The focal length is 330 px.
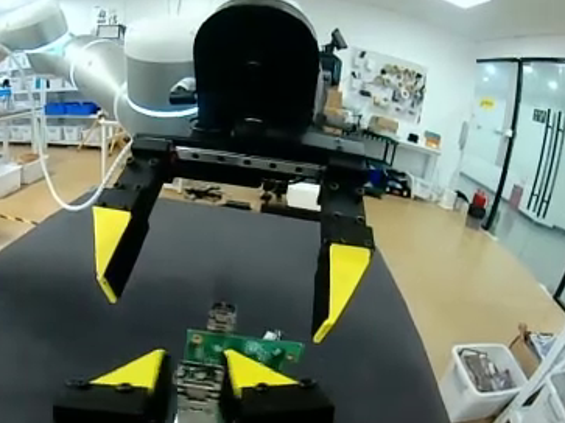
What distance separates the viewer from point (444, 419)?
0.289m

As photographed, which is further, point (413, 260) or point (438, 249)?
point (438, 249)

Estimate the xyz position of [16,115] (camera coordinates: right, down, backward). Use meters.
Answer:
(-2.576, -1.050, -2.402)

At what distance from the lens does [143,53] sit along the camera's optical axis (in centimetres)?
28.0

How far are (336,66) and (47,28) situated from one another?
222.6 centimetres

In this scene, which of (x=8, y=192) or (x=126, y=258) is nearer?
(x=126, y=258)

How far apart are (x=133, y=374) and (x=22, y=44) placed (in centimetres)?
64.5

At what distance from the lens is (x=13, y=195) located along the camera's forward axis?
2.223 metres

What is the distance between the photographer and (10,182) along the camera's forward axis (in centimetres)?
224.5

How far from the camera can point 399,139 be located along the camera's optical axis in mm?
4075

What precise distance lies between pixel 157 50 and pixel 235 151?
0.182 m

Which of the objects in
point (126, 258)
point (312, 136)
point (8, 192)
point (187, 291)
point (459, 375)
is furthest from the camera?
point (8, 192)

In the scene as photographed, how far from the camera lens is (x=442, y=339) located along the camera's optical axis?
5.135ft

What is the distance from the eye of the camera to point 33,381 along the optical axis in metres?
0.220

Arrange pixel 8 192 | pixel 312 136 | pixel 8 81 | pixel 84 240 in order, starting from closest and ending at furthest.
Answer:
pixel 312 136, pixel 84 240, pixel 8 192, pixel 8 81

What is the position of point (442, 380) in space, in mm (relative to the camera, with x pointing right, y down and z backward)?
(760, 709, -1205)

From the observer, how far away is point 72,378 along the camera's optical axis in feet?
0.799

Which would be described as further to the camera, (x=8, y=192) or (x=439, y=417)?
(x=8, y=192)

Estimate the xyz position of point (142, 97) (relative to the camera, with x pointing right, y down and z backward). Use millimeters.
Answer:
(-144, -126, -316)

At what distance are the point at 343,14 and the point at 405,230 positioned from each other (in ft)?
9.071

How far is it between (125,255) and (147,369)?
0.069 m

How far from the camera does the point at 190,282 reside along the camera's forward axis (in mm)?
451
